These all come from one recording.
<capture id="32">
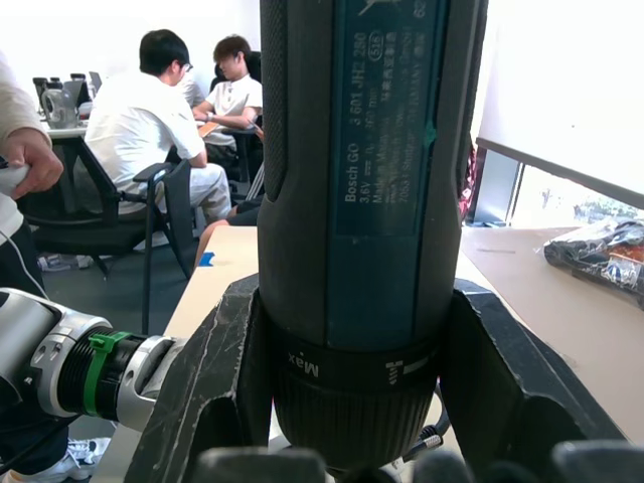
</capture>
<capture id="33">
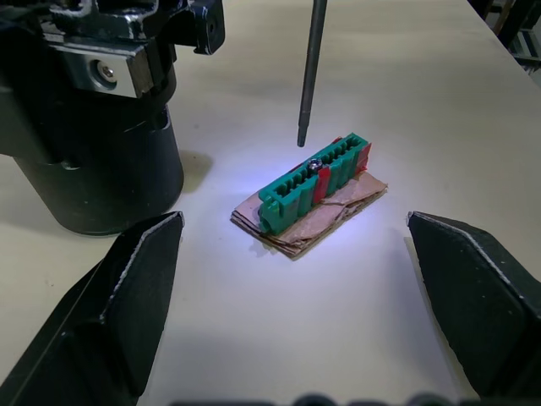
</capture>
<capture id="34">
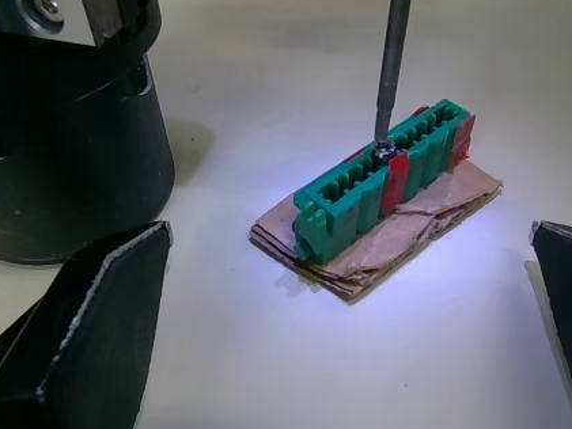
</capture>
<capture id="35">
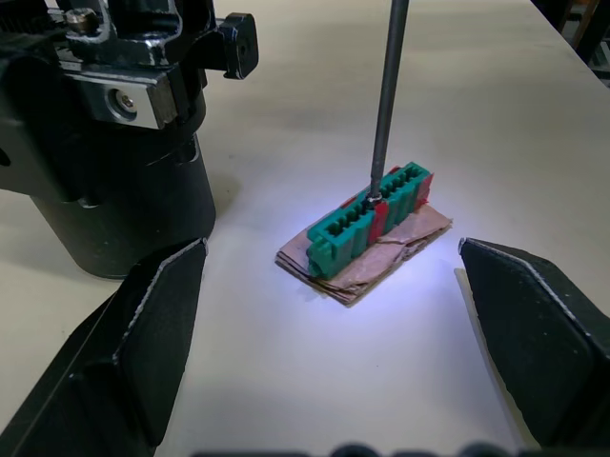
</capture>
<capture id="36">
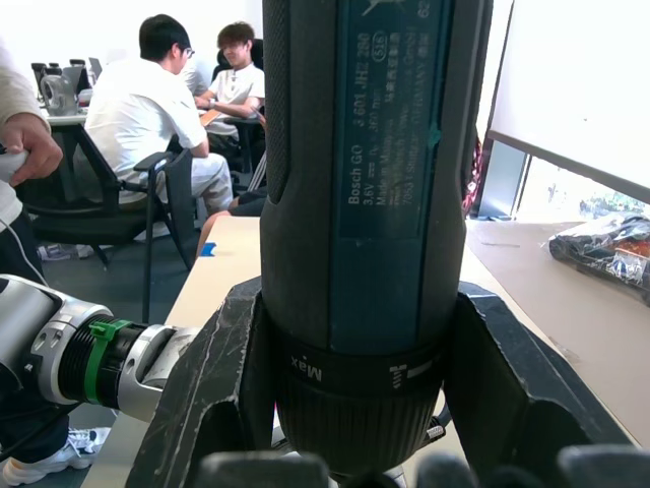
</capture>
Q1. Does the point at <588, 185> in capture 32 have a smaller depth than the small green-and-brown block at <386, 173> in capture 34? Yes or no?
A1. no

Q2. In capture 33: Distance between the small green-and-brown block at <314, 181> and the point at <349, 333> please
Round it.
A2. 4 cm

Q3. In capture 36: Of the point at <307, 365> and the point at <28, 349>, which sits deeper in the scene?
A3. the point at <28, 349>

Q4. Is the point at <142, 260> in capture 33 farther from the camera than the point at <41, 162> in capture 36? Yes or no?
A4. no

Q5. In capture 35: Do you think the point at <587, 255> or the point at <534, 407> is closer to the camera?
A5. the point at <534, 407>

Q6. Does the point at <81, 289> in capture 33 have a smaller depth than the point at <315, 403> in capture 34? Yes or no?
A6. yes

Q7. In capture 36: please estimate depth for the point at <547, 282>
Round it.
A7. 52 cm

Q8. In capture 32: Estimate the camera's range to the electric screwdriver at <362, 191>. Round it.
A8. 6 cm

